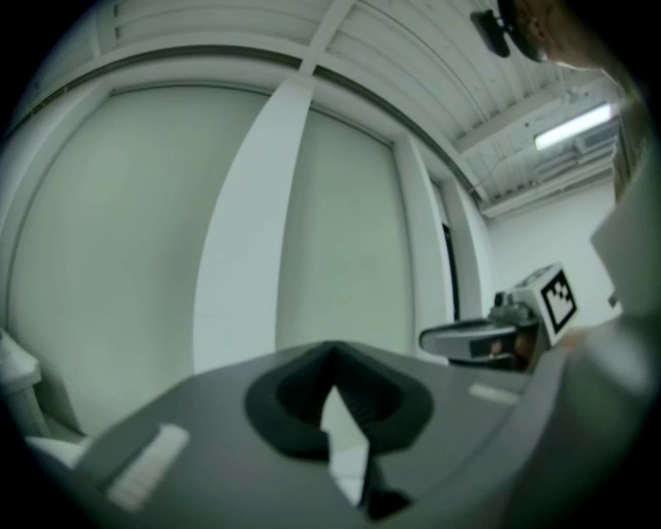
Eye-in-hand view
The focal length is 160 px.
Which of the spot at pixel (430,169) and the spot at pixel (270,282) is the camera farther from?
The spot at pixel (430,169).
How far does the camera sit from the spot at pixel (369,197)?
746 millimeters.
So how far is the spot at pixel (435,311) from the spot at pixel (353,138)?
1152 millimeters.
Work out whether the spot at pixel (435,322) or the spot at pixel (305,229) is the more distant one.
The spot at pixel (435,322).
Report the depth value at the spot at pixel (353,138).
794 millimeters.
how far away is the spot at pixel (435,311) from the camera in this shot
804 millimeters.
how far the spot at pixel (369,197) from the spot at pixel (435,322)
805 millimeters.
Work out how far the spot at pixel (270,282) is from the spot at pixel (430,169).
1739 millimeters.
